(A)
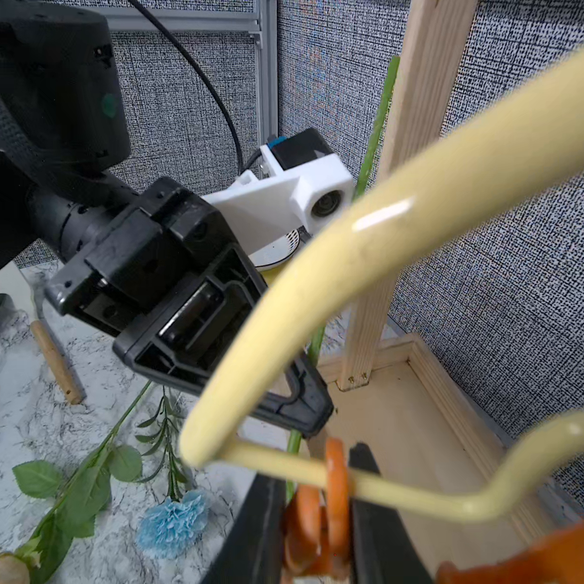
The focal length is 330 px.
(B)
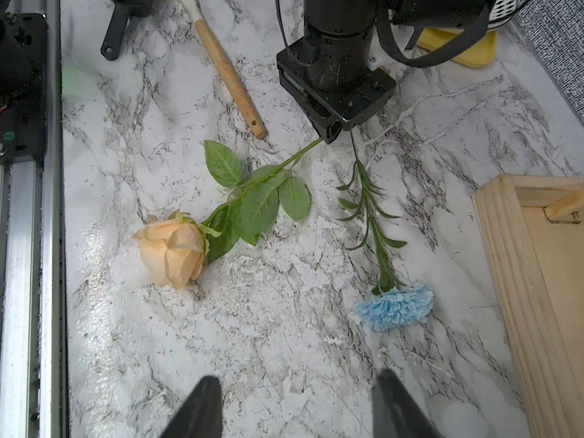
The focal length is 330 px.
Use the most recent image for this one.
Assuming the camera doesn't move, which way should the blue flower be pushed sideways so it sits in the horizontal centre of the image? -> left
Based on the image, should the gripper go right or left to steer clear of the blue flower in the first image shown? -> right
